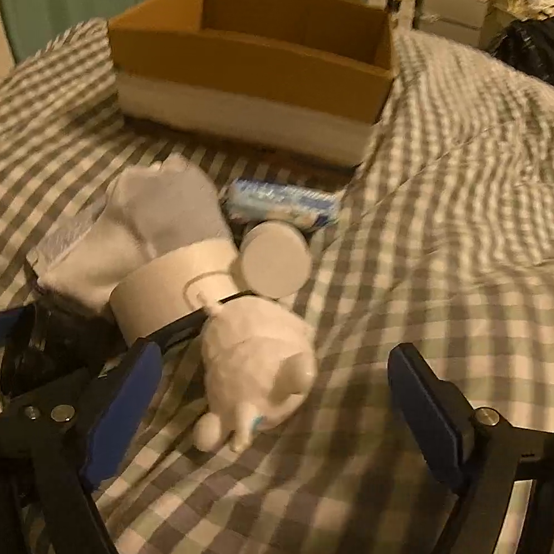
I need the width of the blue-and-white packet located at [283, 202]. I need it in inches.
1.0in.

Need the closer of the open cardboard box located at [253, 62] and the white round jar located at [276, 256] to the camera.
The white round jar.

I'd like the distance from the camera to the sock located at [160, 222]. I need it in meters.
0.178m.

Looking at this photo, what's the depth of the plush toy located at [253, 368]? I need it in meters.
0.122m.

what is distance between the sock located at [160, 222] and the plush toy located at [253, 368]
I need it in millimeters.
97mm.

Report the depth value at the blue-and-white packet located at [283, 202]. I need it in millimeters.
221mm.

